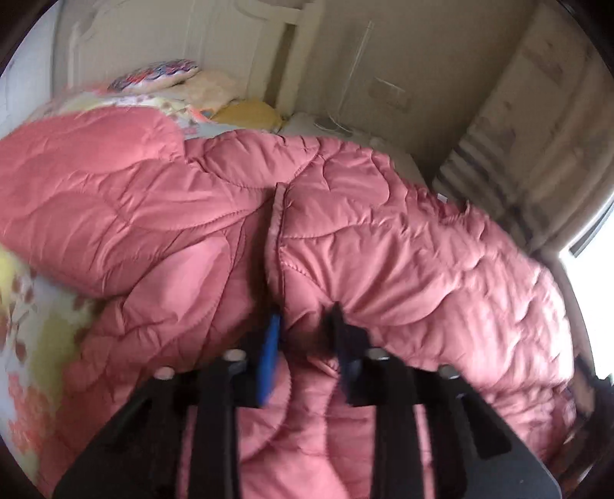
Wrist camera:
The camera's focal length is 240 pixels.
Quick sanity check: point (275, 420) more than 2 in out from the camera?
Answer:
Yes
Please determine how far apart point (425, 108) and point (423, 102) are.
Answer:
1 in
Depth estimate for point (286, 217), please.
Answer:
6 in
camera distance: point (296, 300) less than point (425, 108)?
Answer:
Yes
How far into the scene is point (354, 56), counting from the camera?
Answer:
25 in
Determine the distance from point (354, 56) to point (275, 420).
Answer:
39 in
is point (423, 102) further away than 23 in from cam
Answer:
Yes
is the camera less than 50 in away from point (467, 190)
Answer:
Yes
